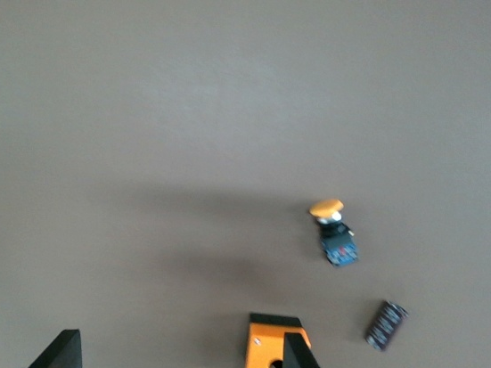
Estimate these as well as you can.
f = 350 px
What is the remaining forward travel for the fingers to reach the orange box located at 274,365 (cm)? Reply in plain English.
Answer: I'd say 25.3 cm.
What left-right shift would put the TCP in line with the orange box located at 274,365 (cm)? Reply in plain English.
Answer: Probably 9.8 cm to the right.
